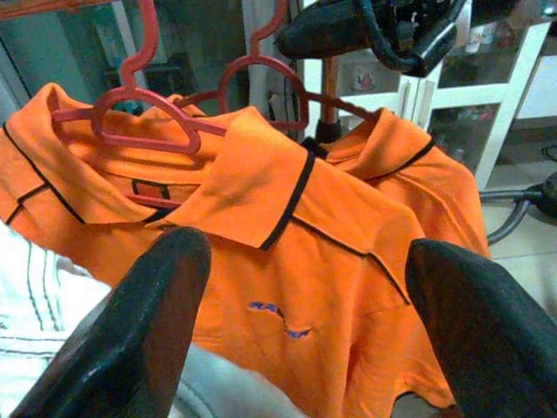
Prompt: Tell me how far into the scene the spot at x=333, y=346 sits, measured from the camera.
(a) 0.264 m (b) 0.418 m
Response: a

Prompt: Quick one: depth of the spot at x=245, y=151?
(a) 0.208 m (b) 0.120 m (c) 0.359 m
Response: a

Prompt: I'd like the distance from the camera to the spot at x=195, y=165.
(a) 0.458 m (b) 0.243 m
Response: b

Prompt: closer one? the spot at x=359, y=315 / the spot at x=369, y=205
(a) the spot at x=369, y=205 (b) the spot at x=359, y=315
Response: a

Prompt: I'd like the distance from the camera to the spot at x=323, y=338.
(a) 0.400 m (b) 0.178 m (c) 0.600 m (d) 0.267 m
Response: d

